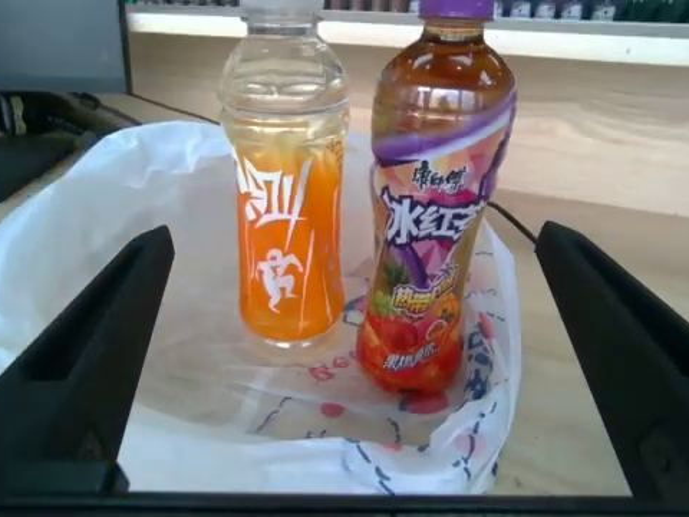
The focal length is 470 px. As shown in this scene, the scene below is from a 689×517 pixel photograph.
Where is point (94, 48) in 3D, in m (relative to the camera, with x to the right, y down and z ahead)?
(-0.265, -0.223, 0.481)

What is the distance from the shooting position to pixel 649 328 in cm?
8.9

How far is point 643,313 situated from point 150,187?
10.63 inches

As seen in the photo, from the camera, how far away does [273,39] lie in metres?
0.216

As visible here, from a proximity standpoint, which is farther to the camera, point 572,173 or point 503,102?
point 572,173

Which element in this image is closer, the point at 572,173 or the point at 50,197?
the point at 50,197

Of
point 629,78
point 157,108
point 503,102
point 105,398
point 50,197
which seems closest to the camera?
point 105,398

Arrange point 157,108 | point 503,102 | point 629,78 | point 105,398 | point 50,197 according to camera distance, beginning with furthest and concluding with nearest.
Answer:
point 157,108 > point 629,78 > point 50,197 > point 503,102 > point 105,398

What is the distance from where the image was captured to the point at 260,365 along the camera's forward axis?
0.302 meters

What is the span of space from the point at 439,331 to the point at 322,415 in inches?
3.35

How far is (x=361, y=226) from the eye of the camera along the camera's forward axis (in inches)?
14.63

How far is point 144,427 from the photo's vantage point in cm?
20.7

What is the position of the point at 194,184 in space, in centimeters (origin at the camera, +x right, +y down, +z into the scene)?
(-9.8, -4.8, 30.2)

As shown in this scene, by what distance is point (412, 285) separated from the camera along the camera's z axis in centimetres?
25.0

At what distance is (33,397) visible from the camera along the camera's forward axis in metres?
0.069

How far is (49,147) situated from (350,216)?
0.473 m

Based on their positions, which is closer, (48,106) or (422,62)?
(422,62)

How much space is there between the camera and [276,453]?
22.2cm

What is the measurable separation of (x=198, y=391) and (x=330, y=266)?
111 millimetres

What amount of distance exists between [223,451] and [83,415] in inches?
6.13

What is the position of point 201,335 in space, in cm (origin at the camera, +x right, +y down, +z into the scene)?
(-9.8, 5.3, 31.7)

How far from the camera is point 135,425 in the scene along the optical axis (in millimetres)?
205

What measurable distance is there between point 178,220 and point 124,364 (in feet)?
0.776
